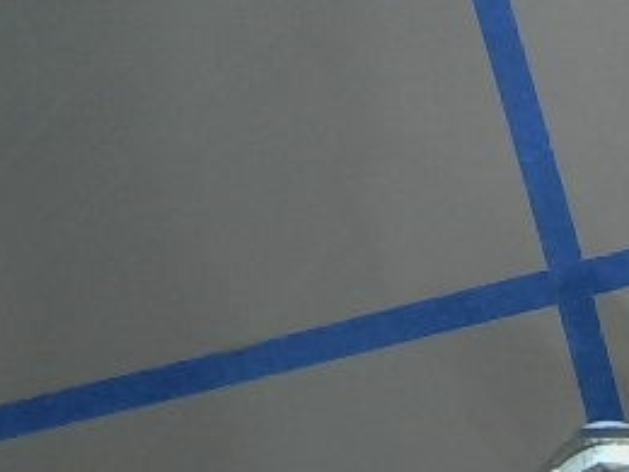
- Estimate depth: the surface at [13, 357]. In m, please. Answer in JSON.
- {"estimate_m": 0.345}
- What's the length of the vector from the surface at [257, 112] to the surface at [13, 357] in m? Answer in JSON.
- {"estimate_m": 0.101}
- How far away does the surface at [492, 175] sit from the point where this was shot in m? Answer in JSON.
- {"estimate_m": 0.306}
- The surface at [569, 107] — depth in m? Answer in JSON.
- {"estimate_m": 0.299}
- Judging from the image, how far is the surface at [574, 168] from the surface at [526, 463] in m? Answer in JSON.
- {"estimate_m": 0.082}
- please estimate depth for the surface at [526, 463]
In m, please. Answer in JSON.
- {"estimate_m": 0.310}
